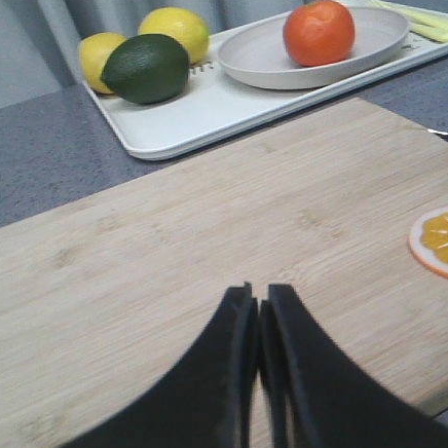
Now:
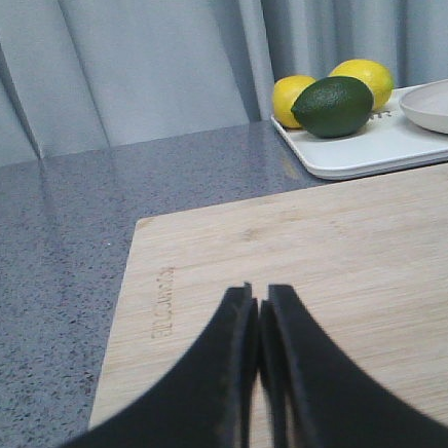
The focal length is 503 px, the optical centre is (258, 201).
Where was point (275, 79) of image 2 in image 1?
[81, 36]
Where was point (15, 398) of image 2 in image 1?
out of view
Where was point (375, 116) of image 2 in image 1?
[197, 69]
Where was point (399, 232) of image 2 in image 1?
[222, 229]
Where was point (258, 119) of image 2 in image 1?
[71, 83]
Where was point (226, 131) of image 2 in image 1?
[34, 102]
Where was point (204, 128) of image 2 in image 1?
[7, 102]
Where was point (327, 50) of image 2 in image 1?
out of view
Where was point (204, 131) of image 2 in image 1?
[8, 105]
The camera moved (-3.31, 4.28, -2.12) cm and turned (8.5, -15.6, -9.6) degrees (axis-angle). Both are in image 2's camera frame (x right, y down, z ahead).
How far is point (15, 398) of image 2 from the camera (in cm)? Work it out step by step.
Match in image 1: out of view, so can't triangulate
Estimated depth ≈ 24.0 cm
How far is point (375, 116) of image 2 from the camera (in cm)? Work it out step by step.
Match in image 1: (197, 69)
Lens distortion: small
Without the rotation = (197, 69) rotated by (-8.5, 15.6, 9.6) degrees = (351, 149)
Disparity in y = 149 − 116 = 33 px
Pixels from centre = 149 − 201 = -52 px
Depth = (focal length × move down − pixels from centre × move ahead) ÷ disparity = (503 × 4.28 − (-52) × (-2.12)) ÷ 33 = (2152.84 − 110.24) ÷ 33 = 2042.6 ÷ 33 = 61.9 cm
